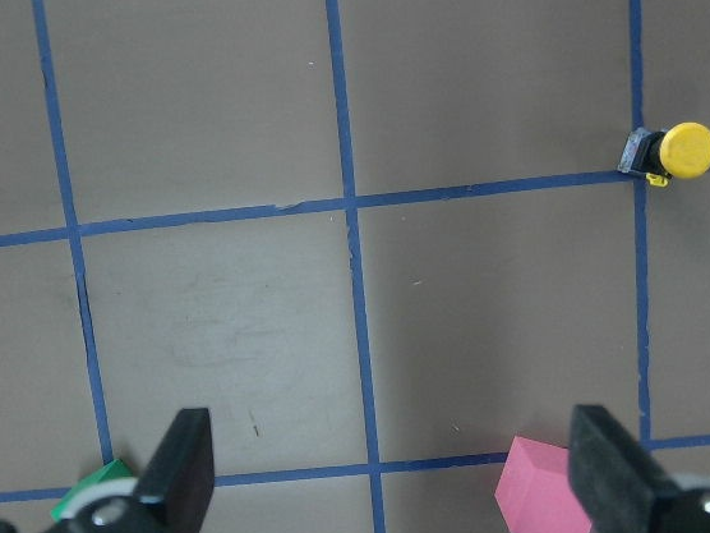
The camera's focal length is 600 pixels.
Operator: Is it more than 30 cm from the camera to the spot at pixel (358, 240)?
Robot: yes
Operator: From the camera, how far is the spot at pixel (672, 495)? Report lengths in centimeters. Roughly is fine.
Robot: It's 11 cm away.
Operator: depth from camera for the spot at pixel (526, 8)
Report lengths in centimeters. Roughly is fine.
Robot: The camera is 48 cm from the spot at pixel (526, 8).
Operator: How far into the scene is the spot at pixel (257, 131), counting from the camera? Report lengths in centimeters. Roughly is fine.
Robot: Maybe 49 cm.
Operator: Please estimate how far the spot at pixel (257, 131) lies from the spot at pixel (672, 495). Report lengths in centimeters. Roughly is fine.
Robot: Somewhere around 44 cm.
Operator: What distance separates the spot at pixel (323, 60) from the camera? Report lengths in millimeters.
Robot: It's 485 mm away.
